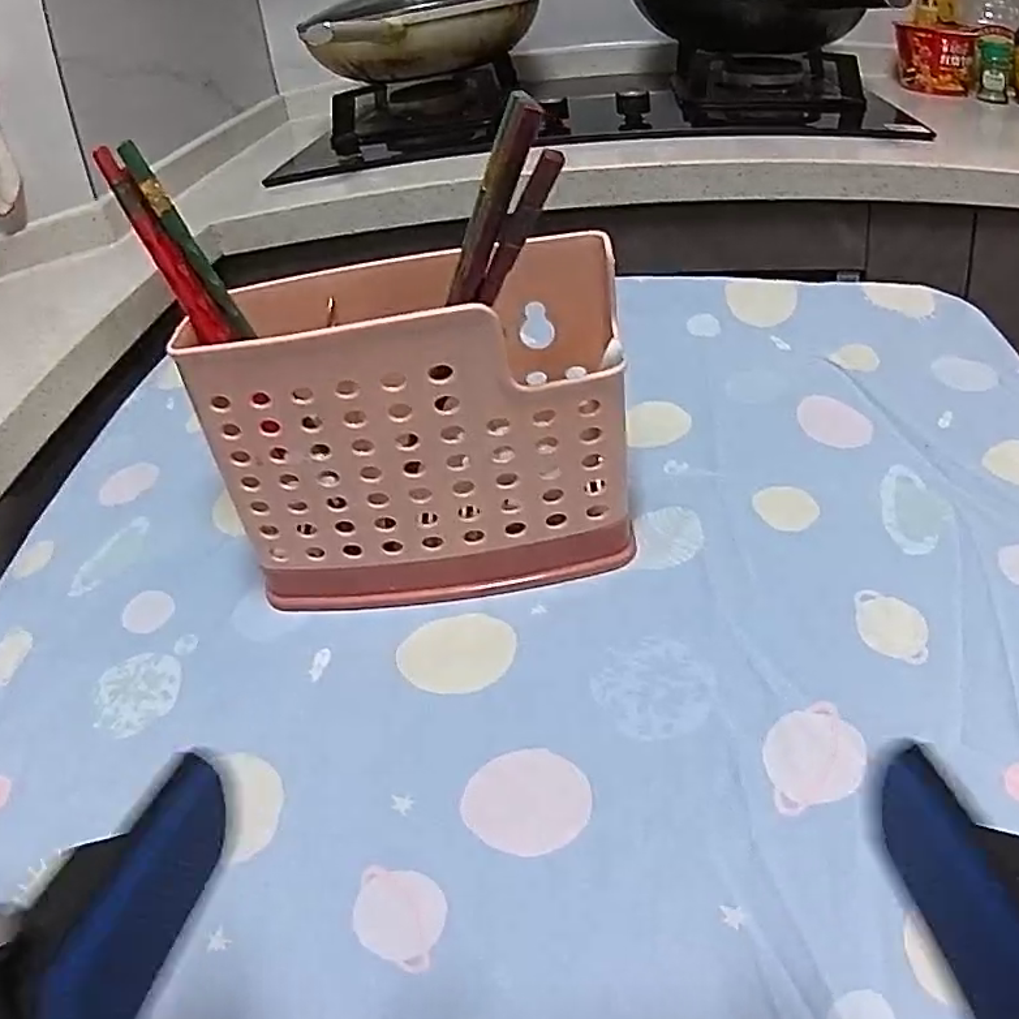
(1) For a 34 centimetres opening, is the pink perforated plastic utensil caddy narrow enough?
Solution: Yes.
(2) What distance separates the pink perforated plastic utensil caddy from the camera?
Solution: 33.0 centimetres.
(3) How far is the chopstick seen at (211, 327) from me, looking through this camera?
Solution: 32.8 centimetres.
